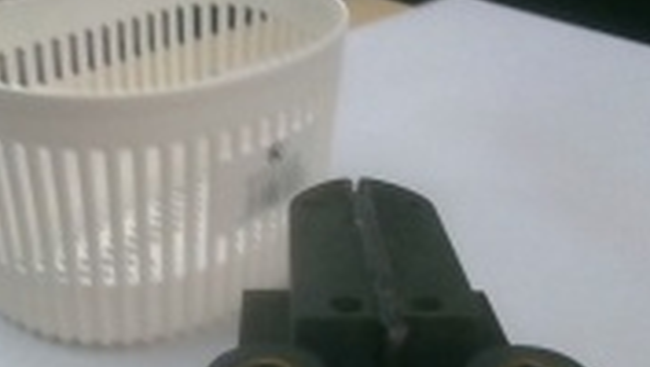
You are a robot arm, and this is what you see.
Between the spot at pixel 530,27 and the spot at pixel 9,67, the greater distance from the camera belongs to the spot at pixel 530,27.
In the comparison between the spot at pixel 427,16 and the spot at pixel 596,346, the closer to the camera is the spot at pixel 596,346.
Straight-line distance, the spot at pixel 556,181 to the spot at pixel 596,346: 12.9 cm.
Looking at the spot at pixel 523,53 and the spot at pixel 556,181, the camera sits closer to the spot at pixel 556,181.
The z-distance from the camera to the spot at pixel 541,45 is 58.9 cm.
